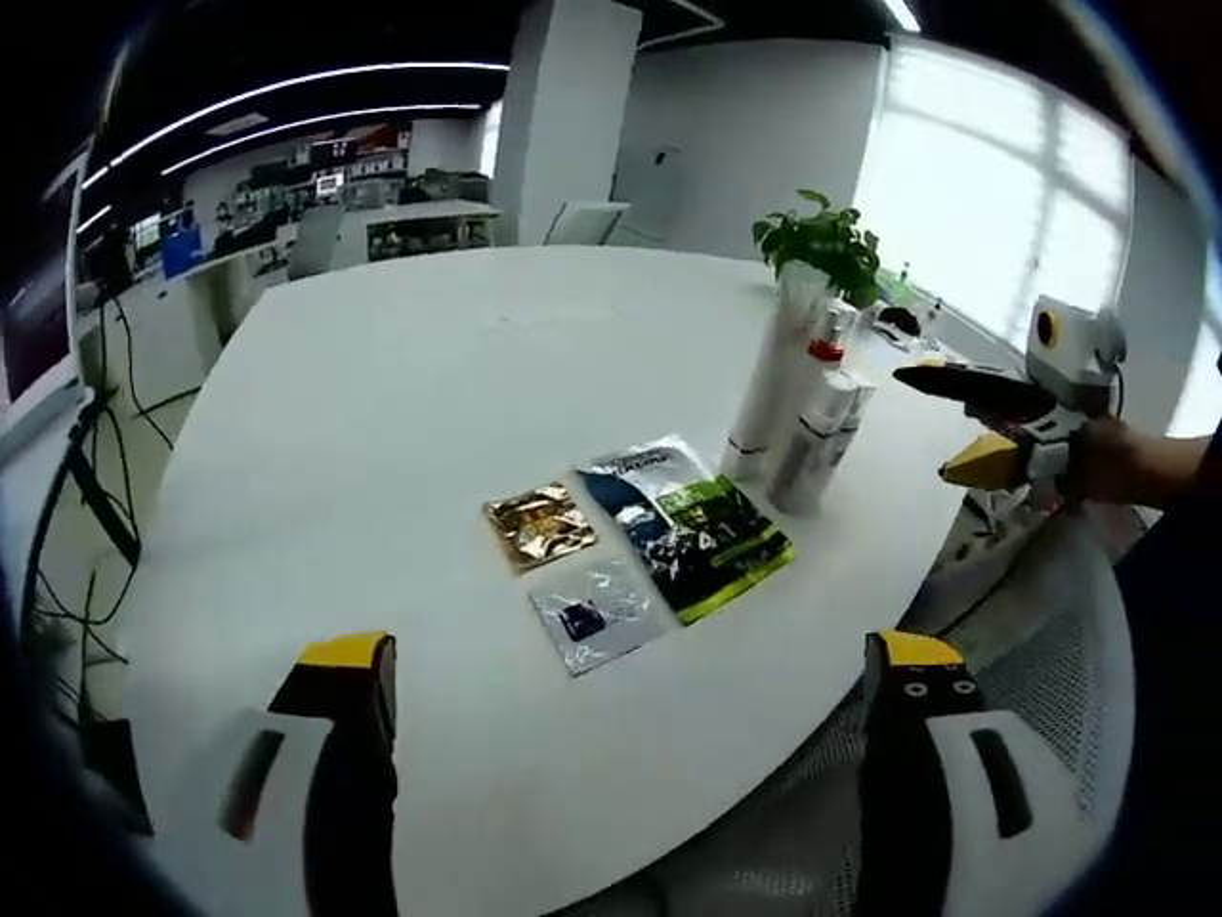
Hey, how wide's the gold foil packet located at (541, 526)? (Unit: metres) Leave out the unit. 0.062
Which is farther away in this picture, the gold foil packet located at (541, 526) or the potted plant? potted plant
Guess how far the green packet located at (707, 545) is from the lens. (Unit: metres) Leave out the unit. 0.283
